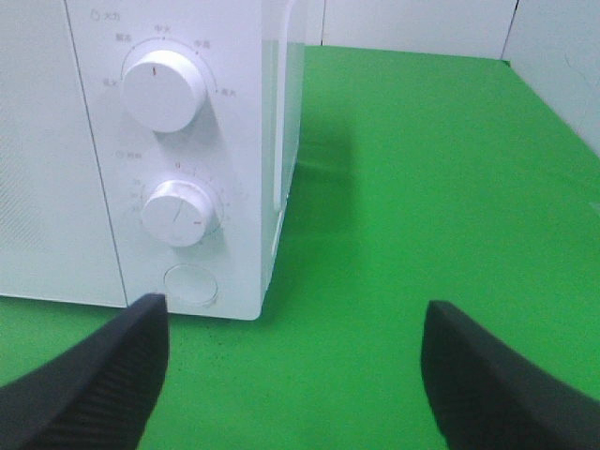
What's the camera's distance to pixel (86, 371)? 8.3cm or so.
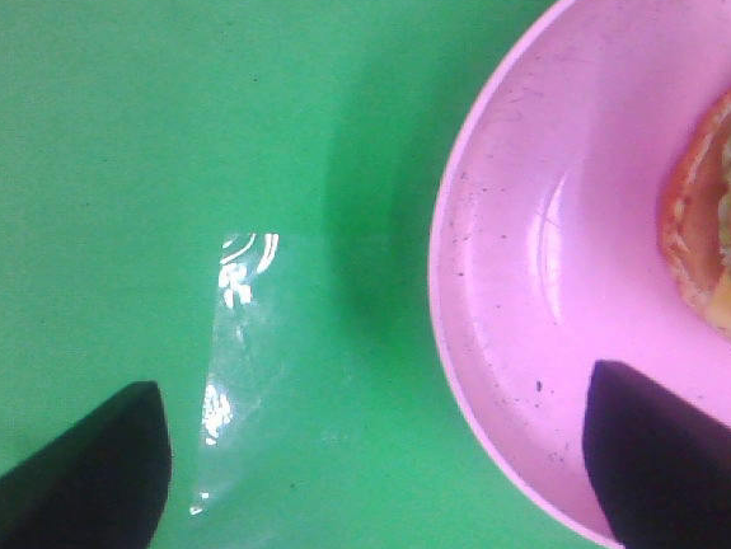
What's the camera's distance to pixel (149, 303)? 23.7cm or so.
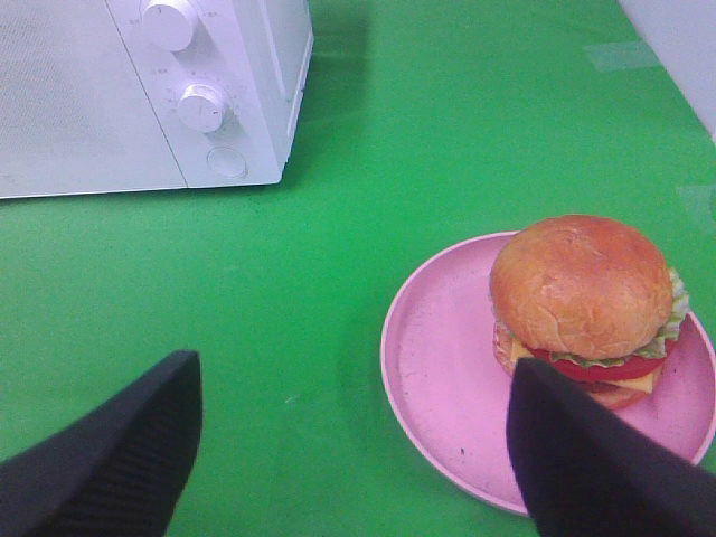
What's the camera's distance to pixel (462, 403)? 36.7cm or so.
